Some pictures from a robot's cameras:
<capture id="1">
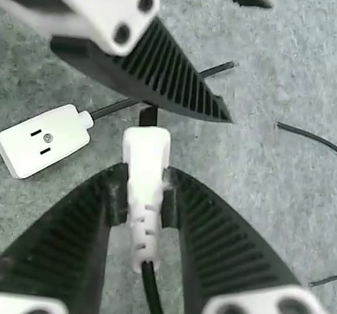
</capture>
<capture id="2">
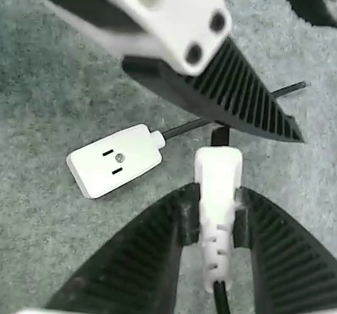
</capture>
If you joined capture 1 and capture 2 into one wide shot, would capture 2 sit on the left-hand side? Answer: Yes.
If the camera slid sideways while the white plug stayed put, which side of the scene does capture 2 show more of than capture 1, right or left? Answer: Left.
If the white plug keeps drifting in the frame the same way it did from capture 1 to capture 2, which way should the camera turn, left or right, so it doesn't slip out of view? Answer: Right.
